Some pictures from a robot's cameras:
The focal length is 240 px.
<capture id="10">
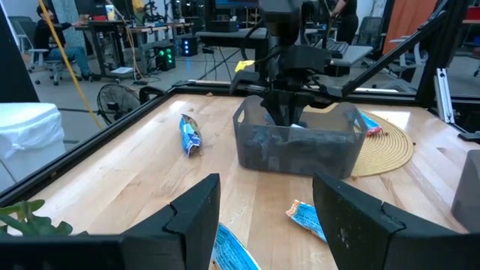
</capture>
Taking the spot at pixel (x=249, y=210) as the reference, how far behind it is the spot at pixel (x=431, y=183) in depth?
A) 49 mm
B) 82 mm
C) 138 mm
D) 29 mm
A
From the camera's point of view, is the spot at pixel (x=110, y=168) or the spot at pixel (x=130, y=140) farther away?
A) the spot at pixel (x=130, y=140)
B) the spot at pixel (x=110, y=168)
A
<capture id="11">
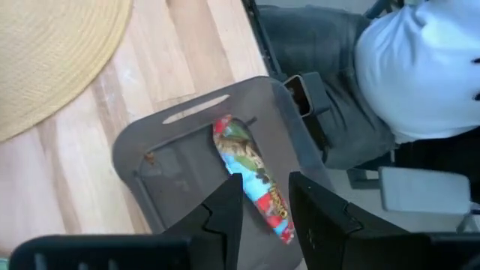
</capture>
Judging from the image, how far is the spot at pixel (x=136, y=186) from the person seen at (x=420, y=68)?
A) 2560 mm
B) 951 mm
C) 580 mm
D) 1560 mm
C
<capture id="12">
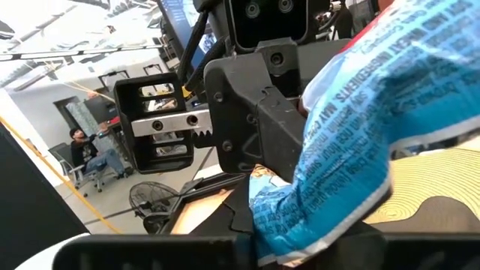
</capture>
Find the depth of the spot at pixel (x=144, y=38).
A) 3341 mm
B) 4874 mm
B
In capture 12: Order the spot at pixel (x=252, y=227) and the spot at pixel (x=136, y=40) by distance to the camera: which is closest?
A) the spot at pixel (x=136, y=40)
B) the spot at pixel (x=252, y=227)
B
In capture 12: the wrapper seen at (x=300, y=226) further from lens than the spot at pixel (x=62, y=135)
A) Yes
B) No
B
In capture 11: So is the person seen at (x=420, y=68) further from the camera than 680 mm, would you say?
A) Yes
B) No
B
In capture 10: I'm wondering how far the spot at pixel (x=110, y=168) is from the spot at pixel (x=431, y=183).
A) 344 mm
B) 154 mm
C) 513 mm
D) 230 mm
C
